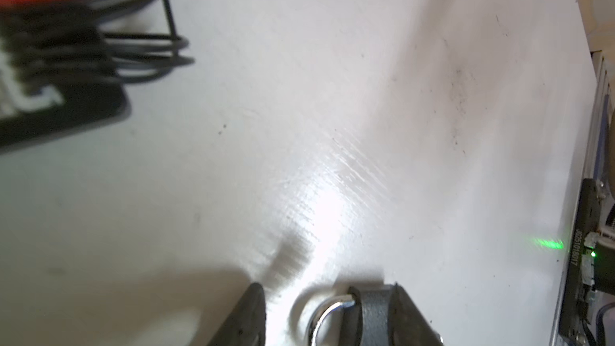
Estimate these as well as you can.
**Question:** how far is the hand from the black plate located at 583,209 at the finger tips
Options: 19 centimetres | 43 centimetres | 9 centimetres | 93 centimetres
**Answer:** 43 centimetres

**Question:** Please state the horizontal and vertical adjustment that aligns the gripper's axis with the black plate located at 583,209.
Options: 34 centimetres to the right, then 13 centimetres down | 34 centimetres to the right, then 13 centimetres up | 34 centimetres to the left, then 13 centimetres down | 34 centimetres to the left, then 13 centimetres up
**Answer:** 34 centimetres to the right, then 13 centimetres down

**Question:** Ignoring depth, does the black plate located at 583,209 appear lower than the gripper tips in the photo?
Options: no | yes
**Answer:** no

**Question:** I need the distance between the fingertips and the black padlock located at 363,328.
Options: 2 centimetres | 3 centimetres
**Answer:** 3 centimetres

